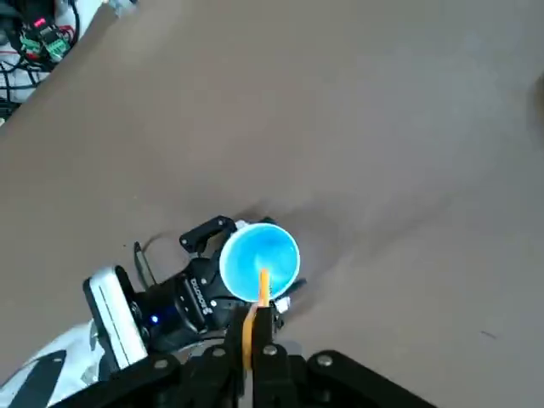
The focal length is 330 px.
Guess how far the spot at pixel (283, 276) is from the lens. Give it in inches.
Approximately 12.4 in.

In this photo, does the spot at pixel (349, 73) lie less than 7 in from the point the shot was taken from?
No.

How far is the spot at pixel (452, 246) from where the picture was taken in inches?
Approximately 13.8 in.

does the spot at pixel (356, 87) exceed 10 in in distance from the camera
Yes.

Need to know the nearer one: the spot at pixel (469, 189) or the spot at pixel (293, 63).
The spot at pixel (469, 189).

Please tell me the depth of the spot at pixel (285, 70) as seen from the camera. Give it in inches.
Approximately 16.1 in.

